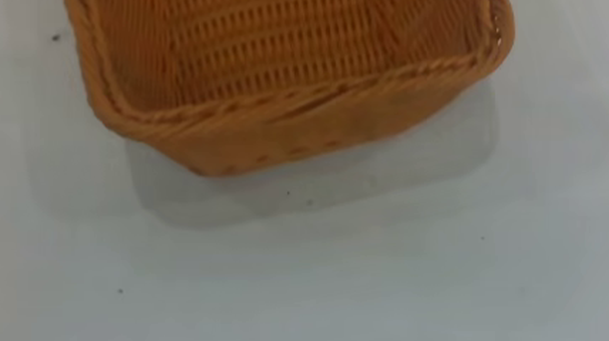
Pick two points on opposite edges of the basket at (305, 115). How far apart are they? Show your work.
Real span ≈ 20.6 cm
Edges: (70, 22), (512, 22)
Apparent span = 512 − 70 = 442 px
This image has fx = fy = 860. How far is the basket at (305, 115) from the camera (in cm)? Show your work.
Depth = focal length × real span / apparent span = 860 × 20.6 / 442 = 40.1 cm
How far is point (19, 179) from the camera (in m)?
0.485
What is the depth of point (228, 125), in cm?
37.6
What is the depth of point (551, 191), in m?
0.464
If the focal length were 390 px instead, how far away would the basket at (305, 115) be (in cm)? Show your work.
Depth = focal length × real span / apparent span = 390 × 20.6 / 442 = 18.2 cm
